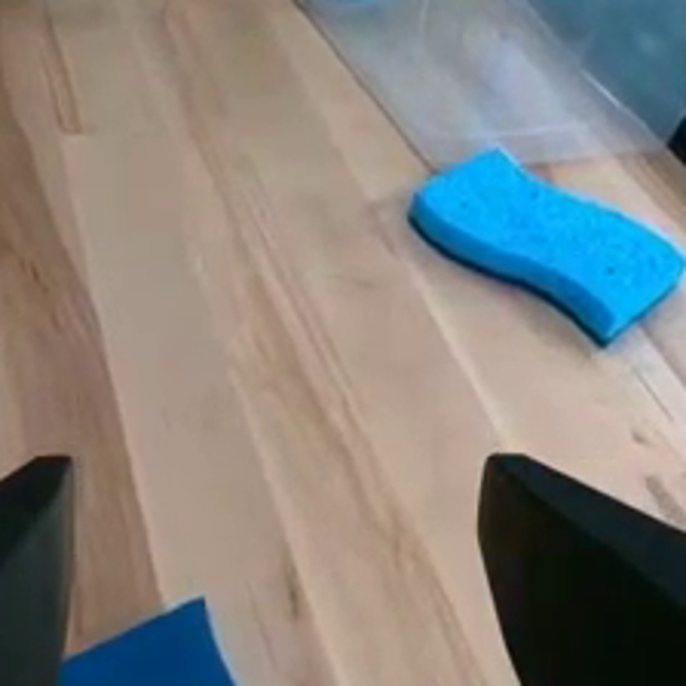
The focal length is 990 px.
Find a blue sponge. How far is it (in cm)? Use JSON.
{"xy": [543, 240], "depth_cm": 42.0}
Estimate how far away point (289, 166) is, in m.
0.471
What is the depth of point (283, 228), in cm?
43.4
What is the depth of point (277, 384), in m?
0.365
